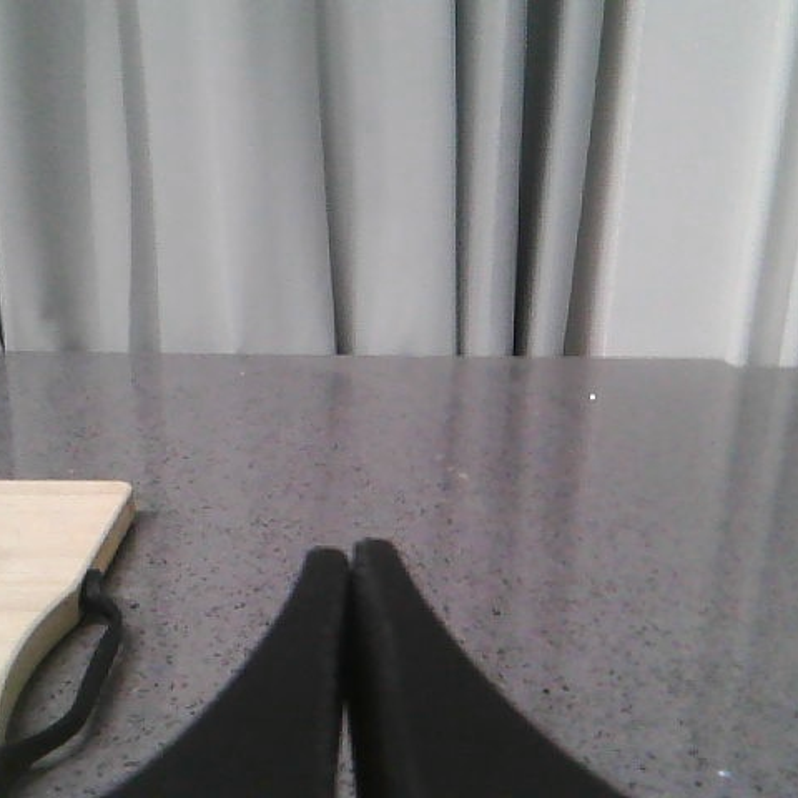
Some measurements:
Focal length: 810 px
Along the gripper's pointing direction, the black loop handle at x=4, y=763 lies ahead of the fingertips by 8.0 cm.
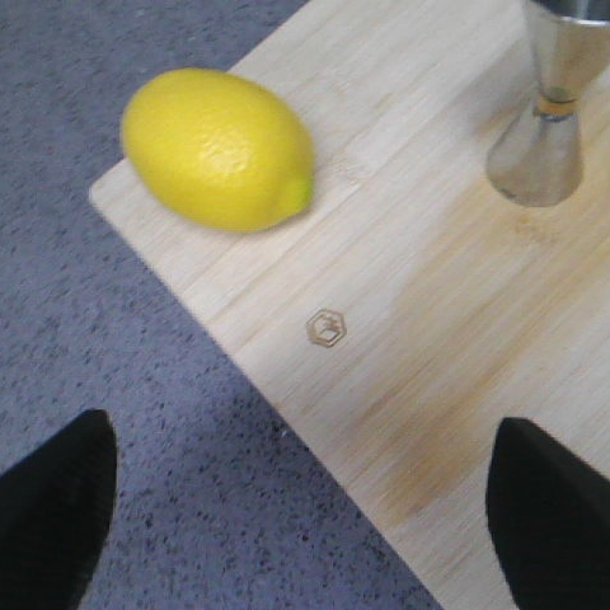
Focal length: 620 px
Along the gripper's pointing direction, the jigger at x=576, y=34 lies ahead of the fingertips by 9.0 cm.
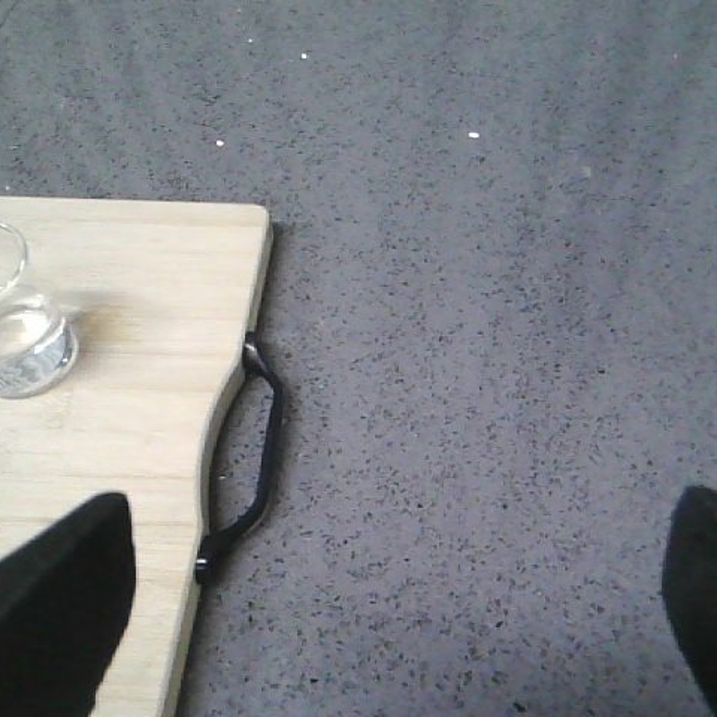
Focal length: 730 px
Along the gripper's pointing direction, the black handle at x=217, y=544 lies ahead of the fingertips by 13.4 cm.
